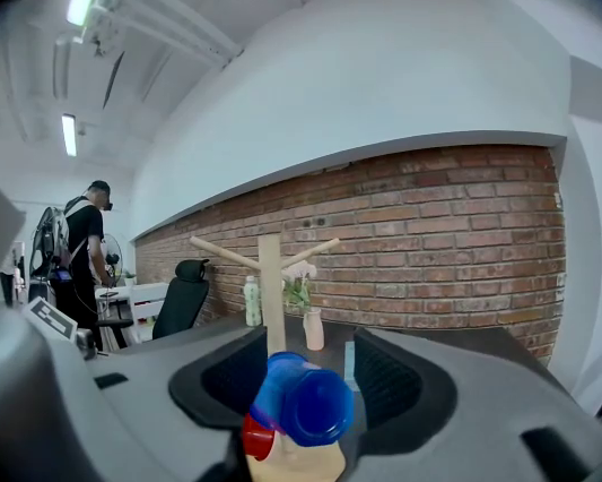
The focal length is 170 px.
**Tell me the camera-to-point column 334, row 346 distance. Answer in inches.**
Point column 334, row 346 sits about 19.7 in away.

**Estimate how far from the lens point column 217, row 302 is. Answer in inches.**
About 45.0 in.

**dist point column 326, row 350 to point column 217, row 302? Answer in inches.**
It's about 38.2 in.

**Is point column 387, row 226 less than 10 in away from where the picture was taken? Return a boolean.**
False

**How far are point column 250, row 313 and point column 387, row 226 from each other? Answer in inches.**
I'd say 26.6 in.

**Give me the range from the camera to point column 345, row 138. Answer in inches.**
It's 22.0 in away.

